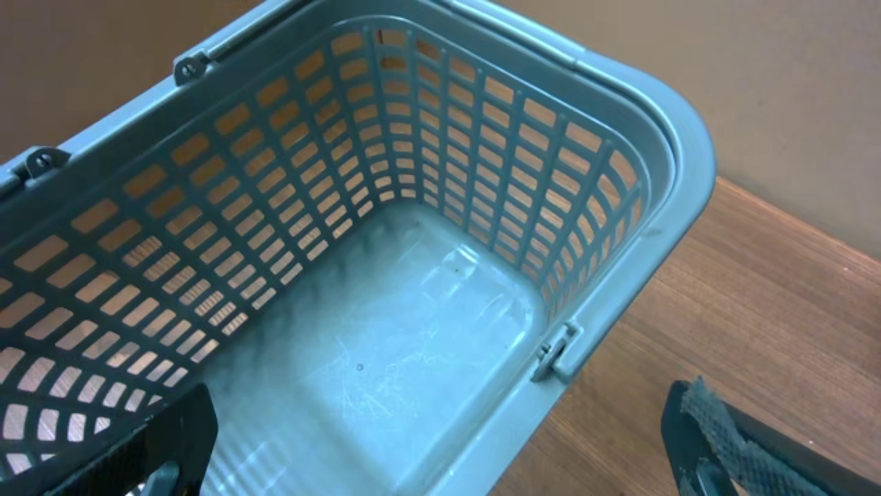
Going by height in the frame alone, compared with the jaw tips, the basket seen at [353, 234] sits higher.
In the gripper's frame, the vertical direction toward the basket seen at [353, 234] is down.
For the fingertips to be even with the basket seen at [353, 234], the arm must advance 39cm.
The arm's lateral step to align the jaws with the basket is 10cm left.
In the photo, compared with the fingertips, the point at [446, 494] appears lower.
